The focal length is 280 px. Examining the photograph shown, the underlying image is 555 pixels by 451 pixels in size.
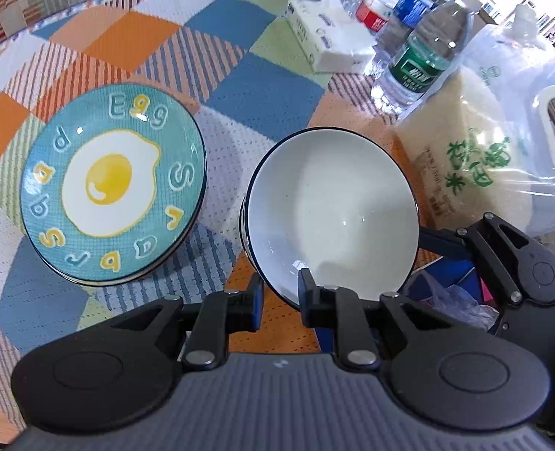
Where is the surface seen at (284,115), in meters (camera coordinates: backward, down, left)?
(-0.320, -0.135, -0.008)

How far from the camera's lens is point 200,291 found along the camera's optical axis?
0.827ft

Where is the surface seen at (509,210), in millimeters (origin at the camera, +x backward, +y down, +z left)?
(-210, -12, -239)

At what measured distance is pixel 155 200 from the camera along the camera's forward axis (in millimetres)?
238

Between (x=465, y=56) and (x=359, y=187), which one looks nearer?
(x=359, y=187)

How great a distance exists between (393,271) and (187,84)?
12.26 inches

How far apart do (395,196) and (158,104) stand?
23.3 cm

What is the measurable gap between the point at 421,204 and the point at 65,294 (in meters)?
0.433

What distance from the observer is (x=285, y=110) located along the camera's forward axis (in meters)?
0.322

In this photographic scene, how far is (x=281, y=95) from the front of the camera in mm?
326

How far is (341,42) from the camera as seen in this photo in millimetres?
312

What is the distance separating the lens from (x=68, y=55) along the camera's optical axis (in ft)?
0.891

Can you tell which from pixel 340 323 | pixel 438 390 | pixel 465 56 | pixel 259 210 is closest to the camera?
pixel 438 390

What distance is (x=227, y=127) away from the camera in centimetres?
29.9

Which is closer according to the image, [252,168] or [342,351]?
[342,351]

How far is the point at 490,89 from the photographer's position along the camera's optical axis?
19.2cm

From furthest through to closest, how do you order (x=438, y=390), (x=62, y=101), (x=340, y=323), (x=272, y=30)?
(x=272, y=30), (x=62, y=101), (x=340, y=323), (x=438, y=390)

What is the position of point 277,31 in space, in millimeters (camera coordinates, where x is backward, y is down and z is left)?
(-359, -305, 1)

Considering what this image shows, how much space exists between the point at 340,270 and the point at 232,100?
245 mm

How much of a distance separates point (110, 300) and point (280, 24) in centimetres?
45.9

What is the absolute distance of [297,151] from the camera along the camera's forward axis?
15.5 centimetres

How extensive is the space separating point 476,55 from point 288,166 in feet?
0.875

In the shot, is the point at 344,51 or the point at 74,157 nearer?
the point at 74,157
